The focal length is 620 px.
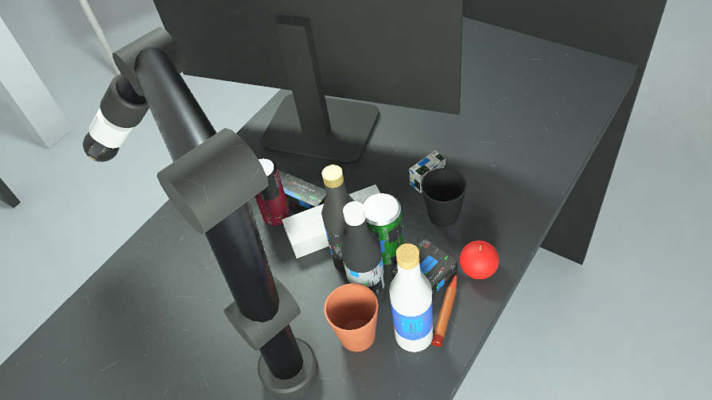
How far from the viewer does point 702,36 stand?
250.8 cm

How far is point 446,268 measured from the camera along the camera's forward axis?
3.362 ft

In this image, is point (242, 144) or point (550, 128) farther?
point (550, 128)

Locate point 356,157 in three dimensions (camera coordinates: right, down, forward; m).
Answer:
(0.000, -0.083, 1.229)

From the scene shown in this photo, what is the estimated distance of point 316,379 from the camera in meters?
0.953

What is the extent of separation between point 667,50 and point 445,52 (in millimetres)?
1834

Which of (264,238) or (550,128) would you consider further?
(550,128)

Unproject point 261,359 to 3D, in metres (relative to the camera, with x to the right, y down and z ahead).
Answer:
(-0.145, 0.245, 0.952)

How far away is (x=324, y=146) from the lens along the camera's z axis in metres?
1.258

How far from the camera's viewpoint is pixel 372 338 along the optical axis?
96.9cm

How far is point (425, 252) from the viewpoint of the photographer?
104.9 centimetres

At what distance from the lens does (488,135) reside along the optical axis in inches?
48.90

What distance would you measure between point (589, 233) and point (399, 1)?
1.075m

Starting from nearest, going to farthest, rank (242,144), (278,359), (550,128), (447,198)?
1. (242,144)
2. (278,359)
3. (447,198)
4. (550,128)

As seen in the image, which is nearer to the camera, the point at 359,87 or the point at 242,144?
the point at 242,144

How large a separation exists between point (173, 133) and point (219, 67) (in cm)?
66.4

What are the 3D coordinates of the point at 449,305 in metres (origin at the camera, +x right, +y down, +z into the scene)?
(0.150, 0.170, 0.997)

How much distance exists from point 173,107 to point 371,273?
16.08 inches

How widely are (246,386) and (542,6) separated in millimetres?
993

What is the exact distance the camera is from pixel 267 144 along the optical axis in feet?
4.199

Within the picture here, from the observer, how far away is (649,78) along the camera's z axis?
2389 millimetres

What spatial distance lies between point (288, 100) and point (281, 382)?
2.142 feet

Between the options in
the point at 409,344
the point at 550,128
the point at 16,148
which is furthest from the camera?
the point at 16,148
